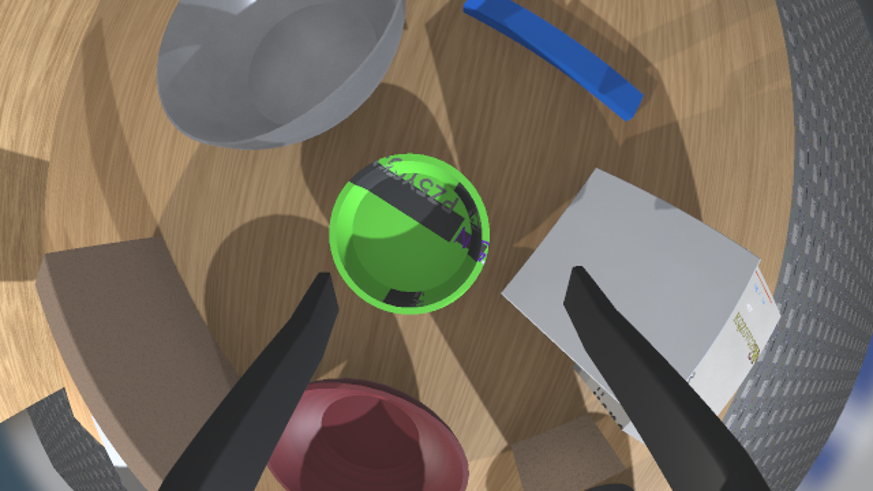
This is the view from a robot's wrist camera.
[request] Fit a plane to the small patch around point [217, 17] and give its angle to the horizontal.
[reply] 75 degrees
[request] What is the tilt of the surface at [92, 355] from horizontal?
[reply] 90 degrees
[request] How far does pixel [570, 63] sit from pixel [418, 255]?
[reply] 5.0 in
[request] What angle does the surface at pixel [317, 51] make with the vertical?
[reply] 90 degrees
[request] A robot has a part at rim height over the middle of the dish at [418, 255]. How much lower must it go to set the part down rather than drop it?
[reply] 0.6 in
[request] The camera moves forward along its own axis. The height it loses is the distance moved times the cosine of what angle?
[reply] 6 degrees
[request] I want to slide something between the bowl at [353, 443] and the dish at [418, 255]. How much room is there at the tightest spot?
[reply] 1.4 in
